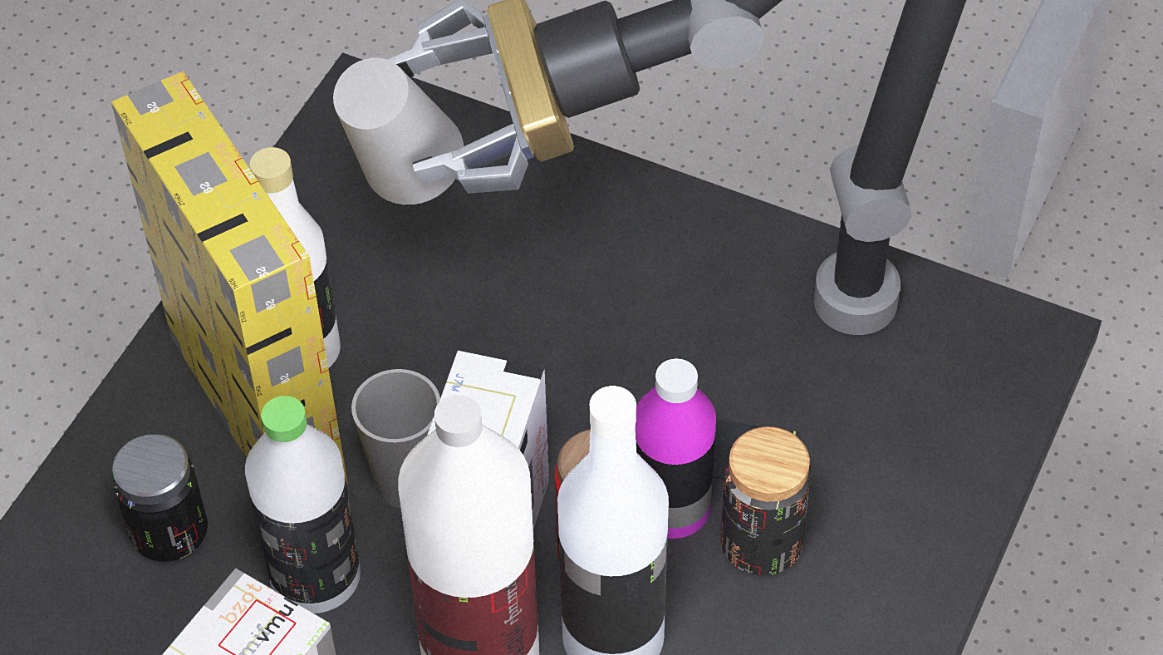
Operator: Less than 3 meters from the camera: is that where the box at x=224, y=263 is? Yes or no?
Robot: yes
Operator: Distance from the jar at x=765, y=500 to the box at x=224, y=263? In metres, please. Just the number.
Robot: 0.42
Operator: From the camera, how far is the jar at x=765, y=500? In metres, please. Just the number.
Robot: 1.69
Operator: Please verify whether the lens is less than 0.83 meters from the point at x=730, y=381. Yes or no?
Robot: no
